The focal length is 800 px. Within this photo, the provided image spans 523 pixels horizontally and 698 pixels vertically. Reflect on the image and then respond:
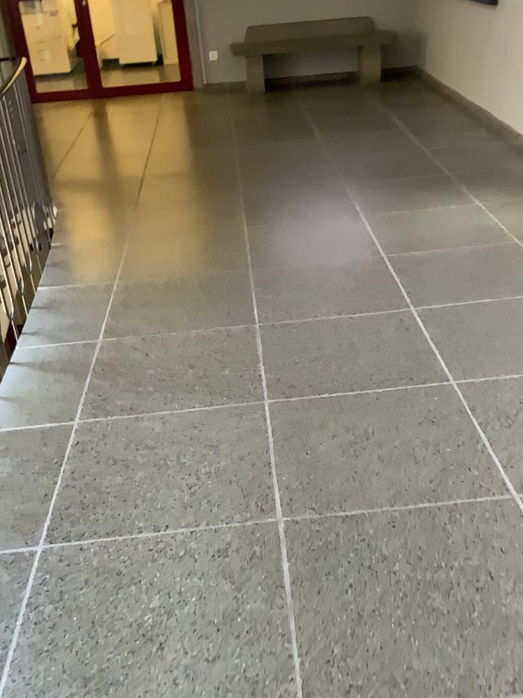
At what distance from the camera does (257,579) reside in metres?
2.11

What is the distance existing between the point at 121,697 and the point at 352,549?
0.72 metres

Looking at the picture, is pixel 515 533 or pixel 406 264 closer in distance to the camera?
pixel 515 533

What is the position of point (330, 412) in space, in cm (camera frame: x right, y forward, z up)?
(24, 282, -22)

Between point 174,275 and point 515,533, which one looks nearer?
point 515,533

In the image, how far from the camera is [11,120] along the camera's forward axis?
12.8 feet

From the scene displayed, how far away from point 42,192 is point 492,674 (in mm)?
3272

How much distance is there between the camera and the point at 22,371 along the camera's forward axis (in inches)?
131

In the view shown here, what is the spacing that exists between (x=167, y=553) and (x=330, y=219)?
2.86 m

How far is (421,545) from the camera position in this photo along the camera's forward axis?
85.5 inches

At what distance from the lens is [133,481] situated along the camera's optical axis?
8.42 feet

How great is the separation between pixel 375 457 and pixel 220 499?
514 millimetres

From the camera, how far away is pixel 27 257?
3.78 metres

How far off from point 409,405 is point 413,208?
2.22 m

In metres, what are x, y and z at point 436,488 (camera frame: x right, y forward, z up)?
(0.52, 2.39, -0.42)

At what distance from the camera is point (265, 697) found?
5.83 ft

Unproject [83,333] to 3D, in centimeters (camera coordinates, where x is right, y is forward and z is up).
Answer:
(-80, 362, 7)

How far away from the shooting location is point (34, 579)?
2.19m

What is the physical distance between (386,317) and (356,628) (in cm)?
177

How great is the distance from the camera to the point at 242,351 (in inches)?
130

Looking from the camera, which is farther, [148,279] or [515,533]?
[148,279]
